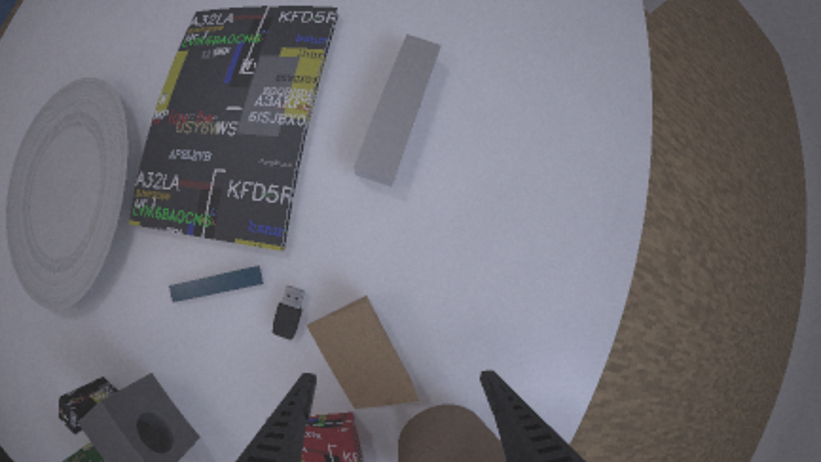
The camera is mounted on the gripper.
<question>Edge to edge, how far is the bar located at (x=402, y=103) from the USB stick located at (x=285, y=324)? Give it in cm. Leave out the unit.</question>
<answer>8.1</answer>
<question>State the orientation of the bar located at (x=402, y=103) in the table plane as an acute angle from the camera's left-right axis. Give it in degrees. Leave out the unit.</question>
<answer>72</answer>
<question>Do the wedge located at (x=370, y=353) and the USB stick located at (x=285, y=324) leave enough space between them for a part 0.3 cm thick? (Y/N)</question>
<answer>Y</answer>
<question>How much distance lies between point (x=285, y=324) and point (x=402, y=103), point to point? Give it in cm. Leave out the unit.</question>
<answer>15.7</answer>
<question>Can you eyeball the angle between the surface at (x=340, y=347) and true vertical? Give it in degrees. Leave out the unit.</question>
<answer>56</answer>
